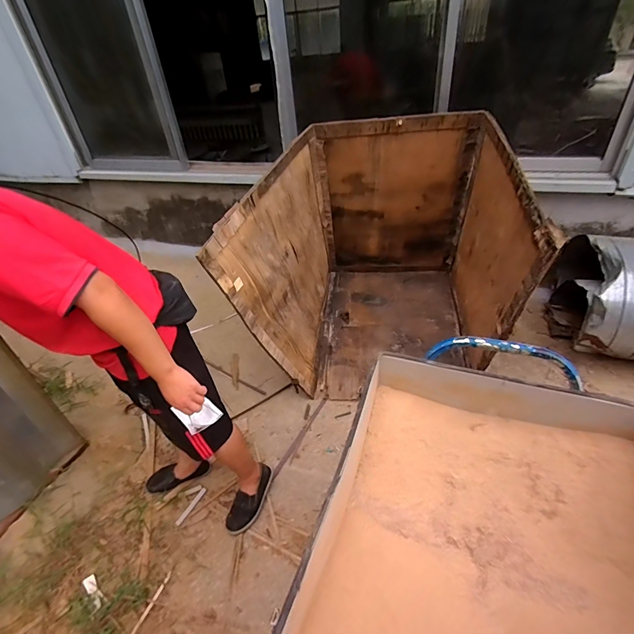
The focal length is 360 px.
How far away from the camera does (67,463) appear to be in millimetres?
1435

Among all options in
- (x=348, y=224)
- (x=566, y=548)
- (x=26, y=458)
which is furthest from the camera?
(x=348, y=224)

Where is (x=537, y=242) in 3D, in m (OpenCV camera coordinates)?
(0.642, -0.216, 1.049)

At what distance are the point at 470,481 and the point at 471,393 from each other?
0.21m

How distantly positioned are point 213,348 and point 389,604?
61.34 inches

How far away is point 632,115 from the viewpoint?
5.105 feet

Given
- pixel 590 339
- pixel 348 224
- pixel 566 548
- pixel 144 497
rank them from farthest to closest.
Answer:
pixel 348 224, pixel 590 339, pixel 144 497, pixel 566 548

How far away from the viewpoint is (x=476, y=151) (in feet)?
5.43

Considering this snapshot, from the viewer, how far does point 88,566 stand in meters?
1.29

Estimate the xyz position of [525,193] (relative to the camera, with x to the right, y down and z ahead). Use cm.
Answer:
(66.5, -39.3, 114.8)

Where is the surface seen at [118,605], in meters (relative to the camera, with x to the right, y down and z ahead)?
(-0.639, 0.930, 1.163)

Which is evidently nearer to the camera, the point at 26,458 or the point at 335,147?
the point at 26,458

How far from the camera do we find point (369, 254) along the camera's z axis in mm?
2142

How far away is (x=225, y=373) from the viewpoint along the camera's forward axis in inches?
74.17

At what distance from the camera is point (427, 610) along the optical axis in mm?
697

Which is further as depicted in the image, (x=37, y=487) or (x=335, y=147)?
(x=335, y=147)

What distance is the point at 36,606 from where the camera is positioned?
1.18 metres

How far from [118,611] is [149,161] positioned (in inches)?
98.15

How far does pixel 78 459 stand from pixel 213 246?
3.511ft

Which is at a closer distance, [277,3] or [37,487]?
[37,487]

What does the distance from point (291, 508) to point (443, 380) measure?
0.85 meters

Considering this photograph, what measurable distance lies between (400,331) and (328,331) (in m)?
0.39

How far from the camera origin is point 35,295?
2.248 feet
